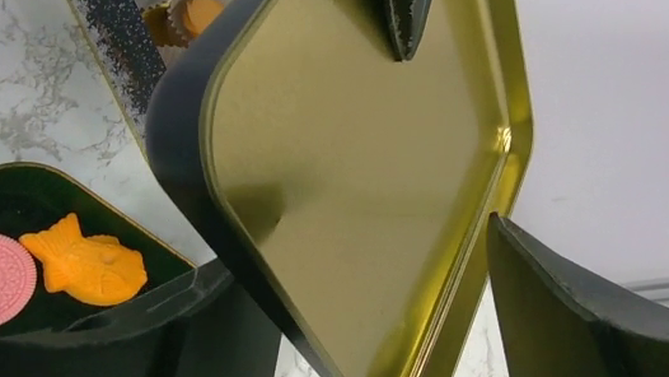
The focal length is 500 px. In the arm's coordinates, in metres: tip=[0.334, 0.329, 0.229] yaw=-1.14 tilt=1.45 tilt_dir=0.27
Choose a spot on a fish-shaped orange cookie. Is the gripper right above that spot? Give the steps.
Fish-shaped orange cookie: at (93, 268)
Spot straight below the gripper: (373, 231)
Error right in the image: about -0.007 m
Error up in the image: about 0.022 m (as if seen from straight overhead; perspective puts the point's pixel below the landing spot)
Image right, in the arm's axes = (cos(yaw), sin(yaw)) = (cos(-1.14), sin(-1.14)) = (0.418, -0.909)
Image up, in the arm's axes = (-sin(yaw), cos(yaw)) = (0.909, 0.418)
Move = error right * image right + error up * image up = -0.007 * (0.418, -0.909) + 0.022 * (0.909, 0.418) = (0.017, 0.016) m
Goal = tip + move = (0.334, 0.329) + (0.017, 0.016) = (0.351, 0.345) m
Distance to move = sqrt(0.017^2 + 0.016^2) = 0.023 m
Lined up (within 0.02 m)? 0.023 >= 0.02, so no
